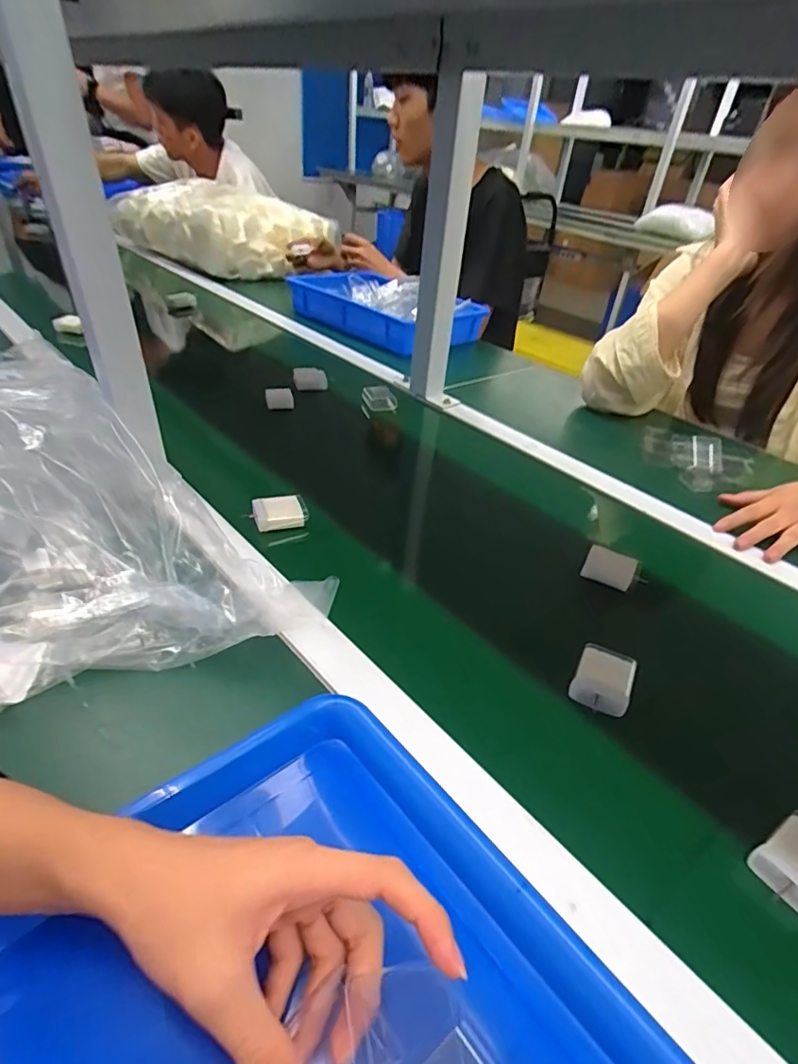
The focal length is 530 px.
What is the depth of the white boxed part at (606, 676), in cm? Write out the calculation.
Opposite edges: (569, 683), (629, 705)
Actual size ≈ 5.0 cm
Size in the image = √((629 - 569)² + (705 - 683)²) = 64 px
Depth = focal length × actual size / size in the image = 530 × 5.0 / 64 = 41.4 cm
